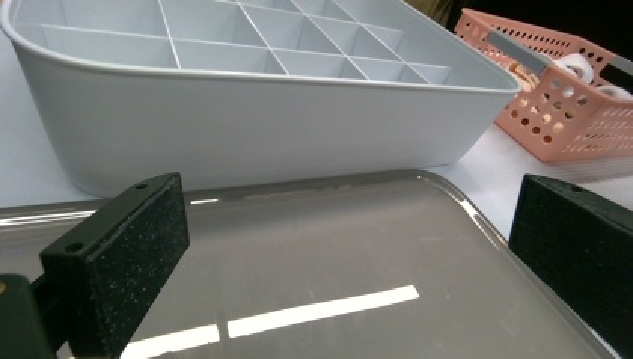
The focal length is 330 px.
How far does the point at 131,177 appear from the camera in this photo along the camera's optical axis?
158mm

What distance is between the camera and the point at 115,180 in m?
0.16

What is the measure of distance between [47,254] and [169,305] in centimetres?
9.2

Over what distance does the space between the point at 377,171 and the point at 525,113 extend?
8.85 inches

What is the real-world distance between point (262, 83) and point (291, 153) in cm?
5.2

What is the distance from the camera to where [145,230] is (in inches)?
2.84

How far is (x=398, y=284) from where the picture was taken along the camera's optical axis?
0.18 meters

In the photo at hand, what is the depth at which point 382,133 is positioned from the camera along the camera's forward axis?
20.7 cm

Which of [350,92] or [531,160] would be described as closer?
[350,92]

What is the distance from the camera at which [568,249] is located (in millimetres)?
76

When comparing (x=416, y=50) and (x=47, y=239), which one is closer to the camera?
(x=47, y=239)

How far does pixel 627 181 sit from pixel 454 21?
1423 mm

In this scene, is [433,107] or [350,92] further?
[433,107]

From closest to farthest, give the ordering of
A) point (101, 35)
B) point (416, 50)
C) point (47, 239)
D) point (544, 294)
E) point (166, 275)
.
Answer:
point (166, 275)
point (47, 239)
point (101, 35)
point (544, 294)
point (416, 50)

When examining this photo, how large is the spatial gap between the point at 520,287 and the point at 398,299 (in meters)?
0.09

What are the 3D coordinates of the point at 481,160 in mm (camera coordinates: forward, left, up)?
(312, -158, 18)

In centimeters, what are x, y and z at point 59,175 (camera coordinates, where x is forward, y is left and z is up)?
(16.9, 13.4, 0.2)

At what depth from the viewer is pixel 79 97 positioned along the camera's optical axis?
0.12 metres

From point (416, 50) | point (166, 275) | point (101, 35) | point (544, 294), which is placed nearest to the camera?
point (166, 275)

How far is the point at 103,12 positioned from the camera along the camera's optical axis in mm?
231

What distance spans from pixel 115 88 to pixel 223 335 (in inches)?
4.22

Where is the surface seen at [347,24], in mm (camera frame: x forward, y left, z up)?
(318, -30, 151)

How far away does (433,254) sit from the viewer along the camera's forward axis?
20.2cm
